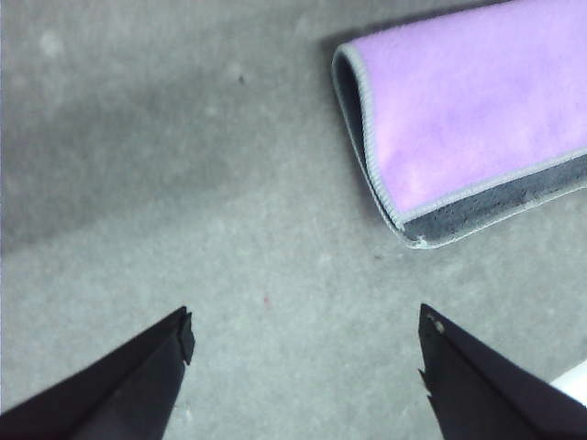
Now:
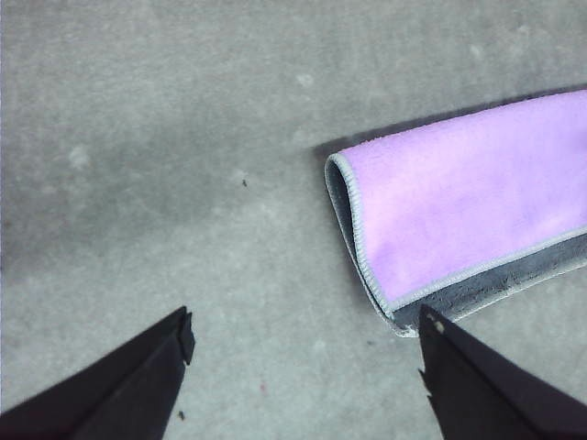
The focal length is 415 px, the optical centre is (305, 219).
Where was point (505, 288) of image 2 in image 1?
[523, 202]
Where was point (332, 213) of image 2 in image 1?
[340, 116]
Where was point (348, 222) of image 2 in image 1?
[357, 126]
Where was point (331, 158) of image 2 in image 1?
[340, 49]
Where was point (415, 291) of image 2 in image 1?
[428, 204]
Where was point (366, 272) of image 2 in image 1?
[376, 182]
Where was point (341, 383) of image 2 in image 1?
[347, 297]
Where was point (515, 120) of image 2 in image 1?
[547, 13]
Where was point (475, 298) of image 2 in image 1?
[491, 211]
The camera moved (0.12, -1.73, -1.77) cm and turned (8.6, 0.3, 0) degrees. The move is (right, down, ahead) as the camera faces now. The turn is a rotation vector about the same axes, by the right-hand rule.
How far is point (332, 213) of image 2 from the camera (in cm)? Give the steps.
Match in image 1: (340, 116)
Lens distortion: small
Corrected for the turn = (340, 116) rotated by (-8.6, -0.3, 0) degrees = (337, 180)
Disparity in y = 180 - 213 = -33 px
Pixels from centre = 180 - 219 = -39 px
Depth = (focal length × move down - pixels from centre × move ahead) / disparity = (415 × (-1.73) - (-39) × (-1.77)) / (-33) = (-717.95 - 69.03) / (-33) = -786.98 / (-33) = 23.8 cm
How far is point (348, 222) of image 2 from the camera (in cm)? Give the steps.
Match in image 1: (357, 126)
Lens distortion: small
Corrected for the turn = (357, 126) rotated by (-8.6, -0.3, 0) degrees = (354, 190)
Disparity in y = 190 - 222 = -32 px
Pixels from centre = 190 - 219 = -29 px
Depth = (focal length × move down - pixels from centre × move ahead) / disparity = (415 × (-1.73) - (-29) × (-1.77)) / (-32) = (-717.95 - 51.33) / (-32) = -769.28 / (-32) = 24.0 cm
